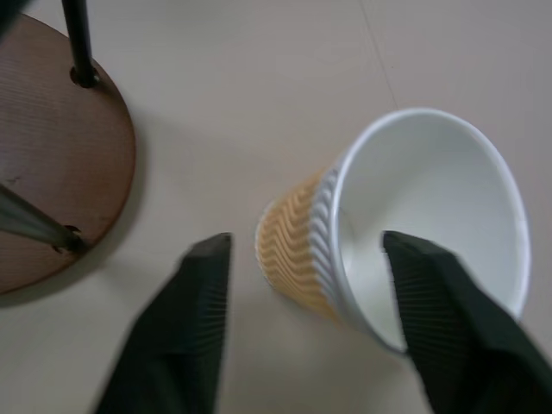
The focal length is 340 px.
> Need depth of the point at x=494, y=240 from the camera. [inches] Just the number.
4.9
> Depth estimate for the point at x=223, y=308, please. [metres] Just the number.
0.091
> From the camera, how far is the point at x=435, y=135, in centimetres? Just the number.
11.9
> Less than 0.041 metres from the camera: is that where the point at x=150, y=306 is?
no
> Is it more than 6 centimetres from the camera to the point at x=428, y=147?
yes
